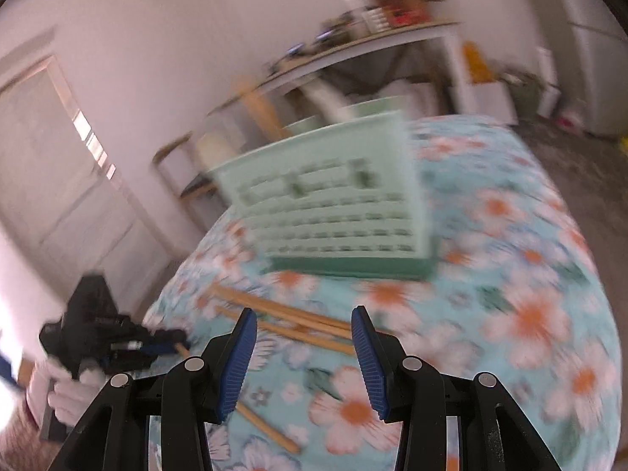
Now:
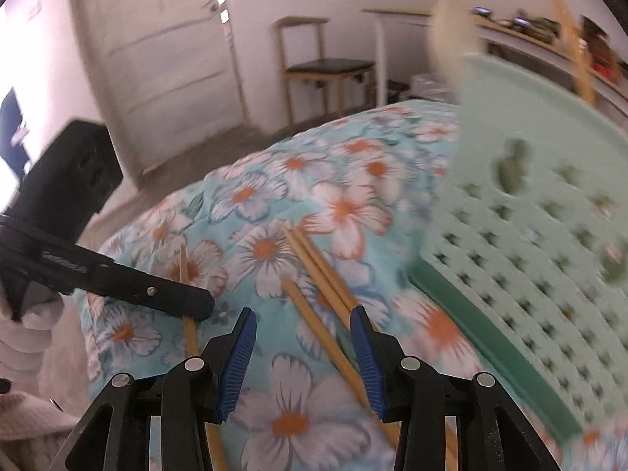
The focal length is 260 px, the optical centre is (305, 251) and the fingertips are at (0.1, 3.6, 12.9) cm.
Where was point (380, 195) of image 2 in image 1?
[245, 243]
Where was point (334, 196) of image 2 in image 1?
[223, 259]
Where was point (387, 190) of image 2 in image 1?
[247, 239]
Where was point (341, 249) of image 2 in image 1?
[234, 279]
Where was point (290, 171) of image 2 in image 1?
[199, 262]
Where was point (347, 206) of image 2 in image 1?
[229, 259]
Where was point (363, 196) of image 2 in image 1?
[237, 249]
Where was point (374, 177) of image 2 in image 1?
[239, 237]
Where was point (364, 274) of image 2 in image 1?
[248, 281]
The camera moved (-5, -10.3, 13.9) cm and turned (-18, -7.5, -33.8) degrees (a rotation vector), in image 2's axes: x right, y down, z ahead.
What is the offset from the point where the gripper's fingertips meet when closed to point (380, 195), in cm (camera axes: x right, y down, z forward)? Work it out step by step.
Same point in image 1: (245, 243)
Lens distortion: too large to triangulate
Depth by eye ≈ 19.8 cm
Right of the camera ≈ 6.0 cm
Down from the camera ≈ -4.5 cm
Offset = (right, down, depth) − fingertips = (6.0, -4.5, 19.8) − (0.1, 3.6, 12.9) = (5.9, -8.1, 6.9) cm
Would closing now pinch that exact spot? no
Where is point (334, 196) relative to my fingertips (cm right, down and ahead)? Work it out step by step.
Same point in image 1: (223, 259)
Lens distortion: small
With the camera's turn undone = (223, 259) rotated by (18, 7.5, 33.8) degrees = (287, 141)
Shift in y = 141 − 196 = -55 px
Pixels from centre = 141 − 251 = -110 px
Depth = (focal length × move down − pixels from centre × move ahead) ÷ shift = (260 × (-10.3) − (-110) × 13.9) ÷ (-55) = (-2678 − (-1529)) ÷ (-55) = -1149 ÷ (-55) = 20.9 cm
Right of the camera = (x − centre x) × depth ÷ focal length = (334 − 305) × 20.9 ÷ 260 = 2.3 cm
Down from the camera = (y − centre y) × depth ÷ focal length = (196 − 251) × 20.9 ÷ 260 = -4.4 cm
Offset = (right, down, depth) − fingertips = (2.3, -4.4, 20.9) − (0.1, 3.6, 12.9) = (2.2, -8.0, 8.0) cm
Would closing now pinch that exact spot? no
